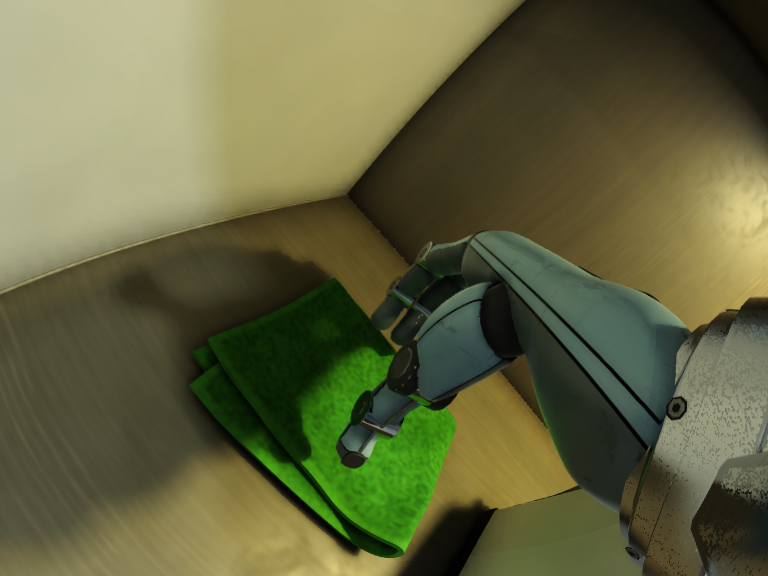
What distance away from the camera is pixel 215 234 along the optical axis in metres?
0.244

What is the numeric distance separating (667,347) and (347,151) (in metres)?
0.320

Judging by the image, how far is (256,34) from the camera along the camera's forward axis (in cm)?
13.1

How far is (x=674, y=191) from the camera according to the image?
0.251 m

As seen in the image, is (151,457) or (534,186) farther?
(534,186)

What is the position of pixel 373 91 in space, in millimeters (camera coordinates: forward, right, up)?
(256, -9, 162)

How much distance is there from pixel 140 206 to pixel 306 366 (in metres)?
0.144

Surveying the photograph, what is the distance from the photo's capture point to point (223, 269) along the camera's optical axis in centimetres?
23.1

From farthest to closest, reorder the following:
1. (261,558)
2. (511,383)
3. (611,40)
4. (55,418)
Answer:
(511,383), (611,40), (261,558), (55,418)

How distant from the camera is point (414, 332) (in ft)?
0.766

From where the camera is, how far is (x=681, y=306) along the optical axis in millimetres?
278

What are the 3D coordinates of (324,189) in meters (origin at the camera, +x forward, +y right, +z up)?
(0.360, -0.064, 0.106)

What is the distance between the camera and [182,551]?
0.361 feet

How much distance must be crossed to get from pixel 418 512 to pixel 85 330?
21.5 cm

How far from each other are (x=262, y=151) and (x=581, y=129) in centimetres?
29.0

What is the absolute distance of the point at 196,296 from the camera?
20.4cm

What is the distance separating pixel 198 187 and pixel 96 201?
7.5 centimetres

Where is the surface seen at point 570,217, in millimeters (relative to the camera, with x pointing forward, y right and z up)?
(313, 188, 71)

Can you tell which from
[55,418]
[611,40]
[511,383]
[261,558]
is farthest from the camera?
[511,383]

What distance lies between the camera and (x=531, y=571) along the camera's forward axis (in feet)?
0.459

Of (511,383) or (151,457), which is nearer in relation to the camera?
(151,457)

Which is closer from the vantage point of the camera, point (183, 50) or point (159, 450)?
point (183, 50)

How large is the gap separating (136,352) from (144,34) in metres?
0.157
